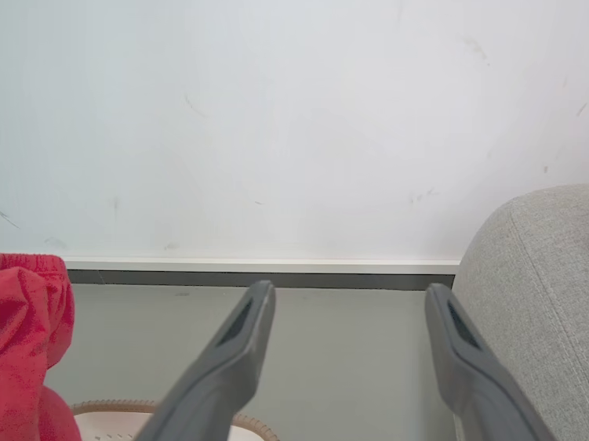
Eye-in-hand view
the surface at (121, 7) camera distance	61 centimetres
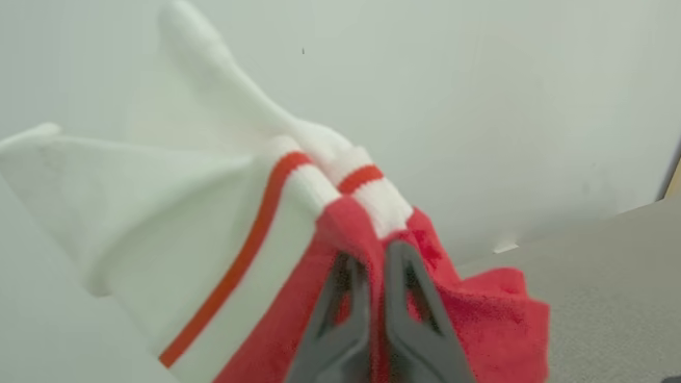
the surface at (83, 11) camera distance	53 centimetres
